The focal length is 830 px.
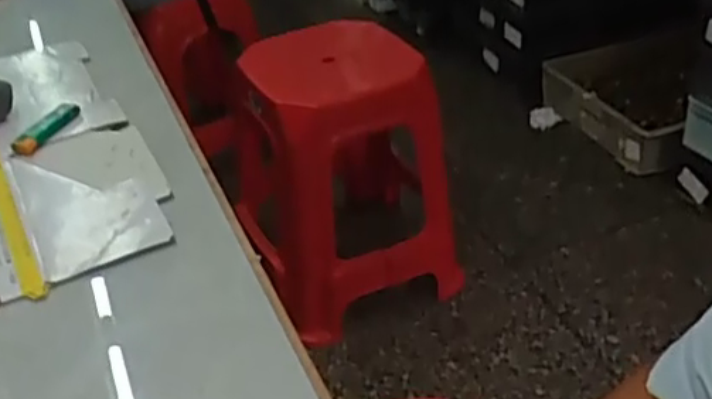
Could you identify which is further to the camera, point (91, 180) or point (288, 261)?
point (288, 261)

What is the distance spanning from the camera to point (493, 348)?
149.3 cm

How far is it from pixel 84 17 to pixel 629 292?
110.2cm

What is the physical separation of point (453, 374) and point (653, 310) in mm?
393

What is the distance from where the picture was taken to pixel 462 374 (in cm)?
145.9

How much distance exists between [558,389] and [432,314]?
0.812 feet

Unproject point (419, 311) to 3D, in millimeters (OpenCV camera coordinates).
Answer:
(113, 203, 1538)

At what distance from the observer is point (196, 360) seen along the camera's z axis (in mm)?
504

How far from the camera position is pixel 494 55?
215.2 cm

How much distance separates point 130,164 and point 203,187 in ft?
0.26

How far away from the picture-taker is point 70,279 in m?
0.58

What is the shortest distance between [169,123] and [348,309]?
0.84 m

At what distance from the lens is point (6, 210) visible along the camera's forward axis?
0.64m

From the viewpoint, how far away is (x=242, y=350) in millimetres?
519

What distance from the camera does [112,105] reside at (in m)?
0.78

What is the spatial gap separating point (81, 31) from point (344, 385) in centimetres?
76.2

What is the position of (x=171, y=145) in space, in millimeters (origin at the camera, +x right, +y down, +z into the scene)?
(-156, -46, 692)

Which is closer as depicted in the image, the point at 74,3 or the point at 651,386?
the point at 651,386

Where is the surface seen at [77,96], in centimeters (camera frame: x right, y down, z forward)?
(-28.1, -10.3, 81.0)

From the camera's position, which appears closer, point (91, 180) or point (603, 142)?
point (91, 180)

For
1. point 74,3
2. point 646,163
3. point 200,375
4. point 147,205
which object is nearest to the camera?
point 200,375

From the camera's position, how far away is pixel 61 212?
0.64 metres

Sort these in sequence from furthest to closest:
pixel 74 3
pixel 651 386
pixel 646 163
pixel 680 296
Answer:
pixel 646 163 > pixel 680 296 > pixel 74 3 > pixel 651 386
